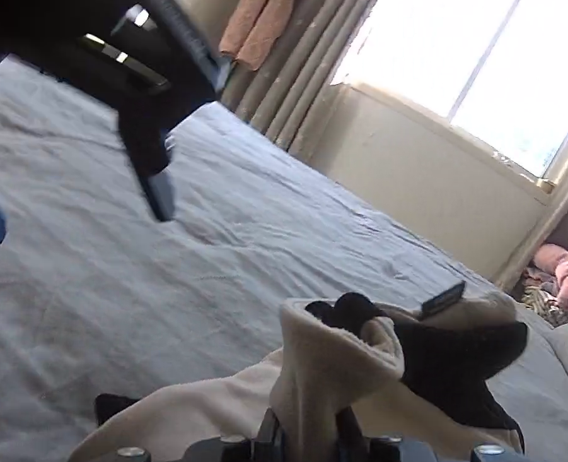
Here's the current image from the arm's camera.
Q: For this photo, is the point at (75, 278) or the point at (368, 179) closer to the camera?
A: point at (75, 278)
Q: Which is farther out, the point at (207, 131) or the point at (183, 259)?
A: point at (207, 131)
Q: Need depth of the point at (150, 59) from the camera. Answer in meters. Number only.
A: 0.16
